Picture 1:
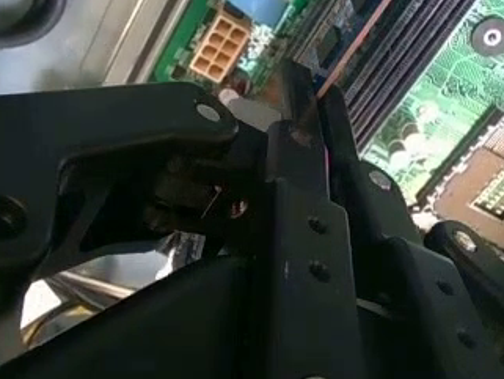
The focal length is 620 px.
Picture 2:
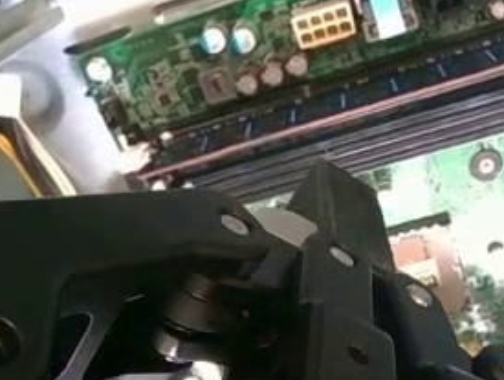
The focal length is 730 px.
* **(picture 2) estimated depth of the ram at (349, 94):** 224 millimetres
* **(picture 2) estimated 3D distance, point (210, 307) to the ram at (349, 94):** 128 millimetres
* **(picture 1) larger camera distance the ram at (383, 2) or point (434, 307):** the ram at (383, 2)
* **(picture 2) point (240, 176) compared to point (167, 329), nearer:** point (167, 329)
